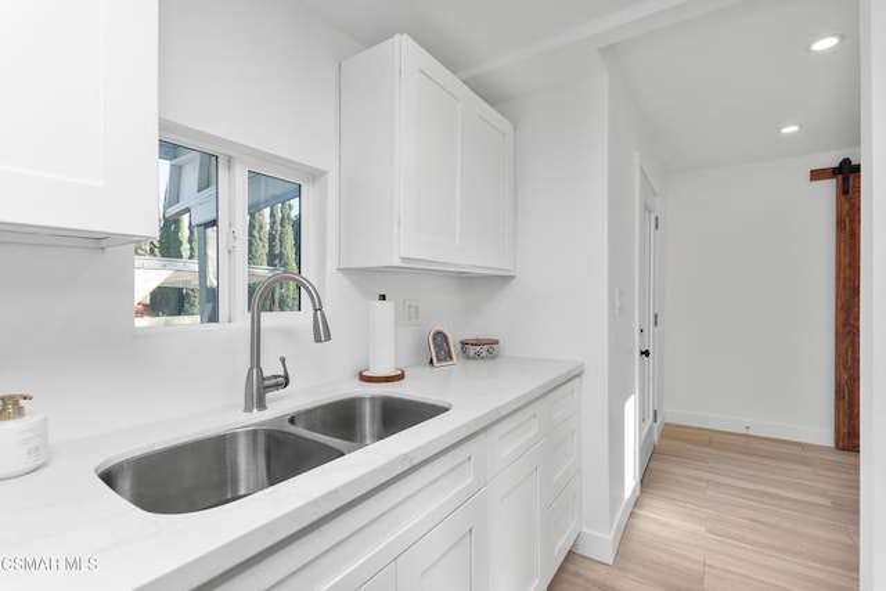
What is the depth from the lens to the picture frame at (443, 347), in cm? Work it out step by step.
Edges: (438, 328), (444, 366)
Actual span across the line of sight: about 18.4 cm
Span in pixels = sqrt((444 - 438)^2 + (366 - 328)^2) = 38 px
Focal length: about 440 px
Distance from the camera = focal length * actual span / span in pixels = 440 * 18.4 / 38 = 213.1 cm
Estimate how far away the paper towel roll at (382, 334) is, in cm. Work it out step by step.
Edges: (382, 294), (382, 375)
Actual span across the line of sight: about 31.5 cm
Span in pixels = 375 - 294 = 81 px
Distance from the camera = focal length * actual span / span in pixels = 440 * 31.5 / 81 = 171.1 cm
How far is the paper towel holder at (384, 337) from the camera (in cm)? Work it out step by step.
Edges: (382, 293), (382, 383)
Actual span across the line of sight: about 34.3 cm
Span in pixels = 383 - 293 = 90 px
Distance from the camera = focal length * actual span / span in pixels = 440 * 34.3 / 90 = 167.7 cm
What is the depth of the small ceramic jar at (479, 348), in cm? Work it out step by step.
Edges: (460, 348), (499, 347)
Actual span across the line of sight: about 19.9 cm
Span in pixels = sqrt((499 - 460)^2 + (348 - 347)^2) = 39 px
Distance from the camera = focal length * actual span / span in pixels = 440 * 19.9 / 39 = 224.5 cm
